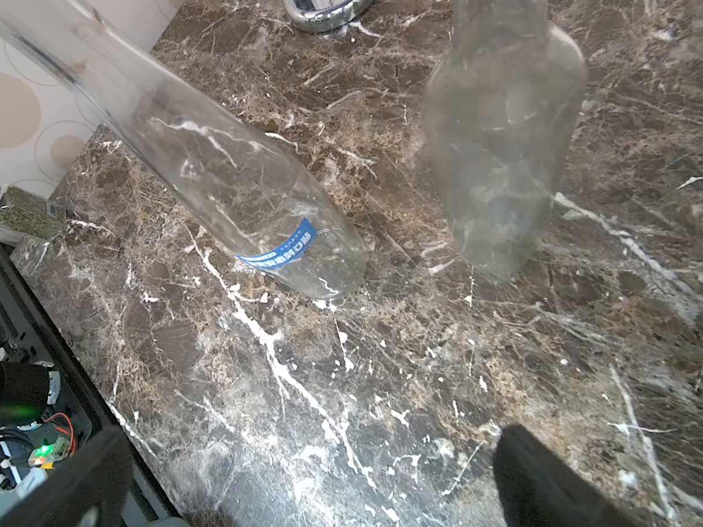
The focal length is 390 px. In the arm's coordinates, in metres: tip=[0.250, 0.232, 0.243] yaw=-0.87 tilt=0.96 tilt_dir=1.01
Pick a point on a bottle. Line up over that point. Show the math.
Bottle: at (506, 83)
Where the gripper would land: (439, 430)
Offset right in the image ≈ 0.064 m
Offset up in the image ≈ 0.110 m
Image right, in the arm's axes = (cos(yaw), sin(yaw)) = (cos(-0.87), sin(-0.87)) = (0.645, -0.764)
Image up, in the arm's axes = (-sin(yaw), cos(yaw)) = (0.764, 0.645)
Move = offset right * image right + offset up * image up = 0.064 * (0.645, -0.764) + 0.110 * (0.764, 0.645) = (0.125, 0.022) m
Target = tip + move = (0.250, 0.232) + (0.125, 0.022) = (0.375, 0.254) m
Distance to move = sqrt(0.125^2 + 0.022^2) = 0.127 m
Lined up already (within 0.02 m)? 0.127 >= 0.02, so no
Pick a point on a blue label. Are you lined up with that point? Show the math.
Blue label: at (297, 243)
Where the gripper would land: (439, 430)
Offset right in the image ≈ -0.058 m
Offset up in the image ≈ 0.102 m
Image right, in the arm's axes = (cos(yaw), sin(yaw)) = (cos(-0.87), sin(-0.87)) = (0.645, -0.764)
Image up, in the arm's axes = (-sin(yaw), cos(yaw)) = (0.764, 0.645)
Move = offset right * image right + offset up * image up = -0.058 * (0.645, -0.764) + 0.102 * (0.764, 0.645) = (0.041, 0.110) m
Target = tip + move = (0.250, 0.232) + (0.041, 0.110) = (0.291, 0.342) m
Distance to move = sqrt(0.041^2 + 0.110^2) = 0.117 m
Lined up (within 0.02 m)? 0.117 >= 0.02, so no
